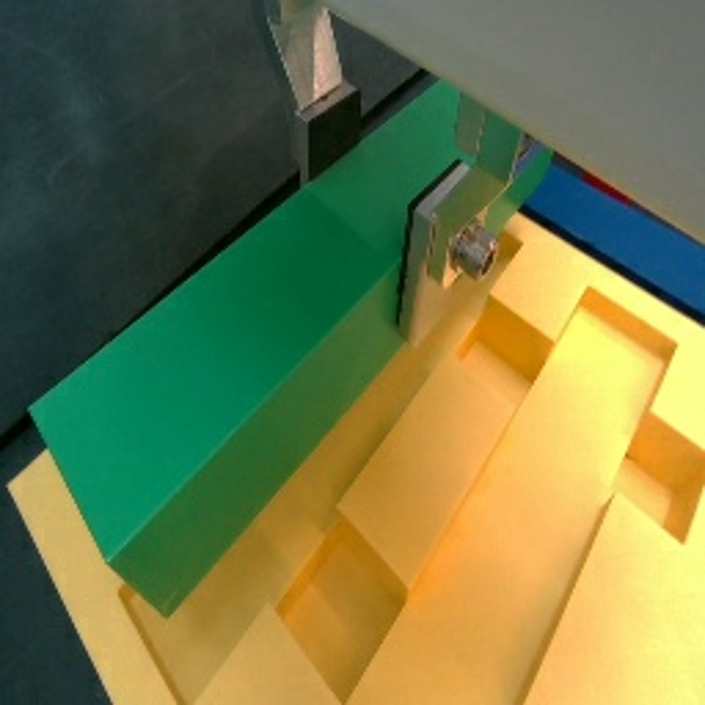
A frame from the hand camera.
Distance from camera: which is greater, point (348, 491) or point (419, 216)? Reply in plain English. -> Of point (348, 491) and point (419, 216), the more distant from the viewpoint is point (348, 491).
which one is more distant point (119, 406) or point (334, 535)
Reply in plain English. -> In terms of distance to the camera, between point (119, 406) and point (334, 535) the larger belongs to point (334, 535).
Please tell me the depth of point (177, 238) as seen from the camera. Reply in plain English. -> Along the camera's viewing axis, point (177, 238) is 27 cm out.
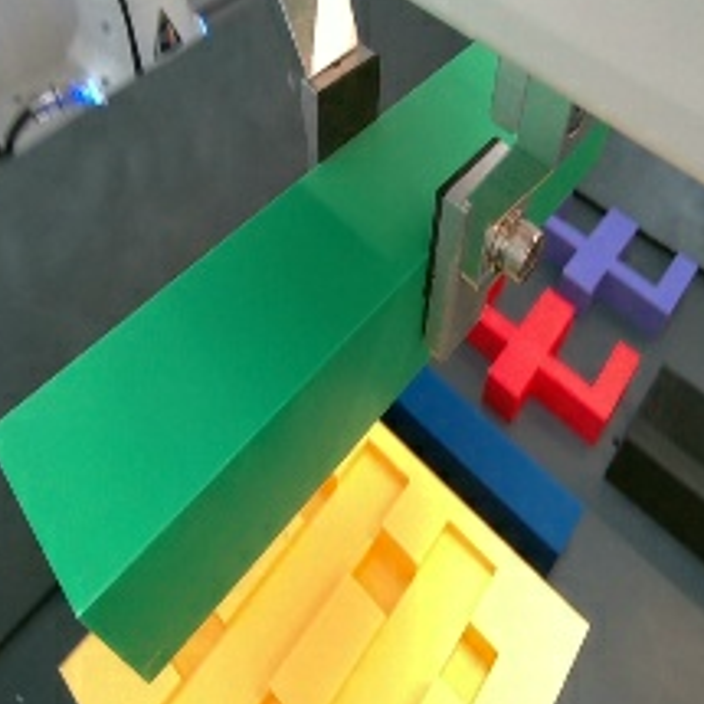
Distance from camera: which is greater, point (243, 620) or point (515, 397)? Reply in plain English. -> Of point (243, 620) and point (515, 397), the more distant from the viewpoint is point (515, 397).
which one is more distant point (430, 666) or point (283, 394)
Reply in plain English. -> In terms of distance to the camera, between point (430, 666) and point (283, 394) the larger belongs to point (430, 666).
Please tell me the depth of point (289, 702) as seen from the camera. Reply in plain English. -> Along the camera's viewing axis, point (289, 702) is 29 cm out.
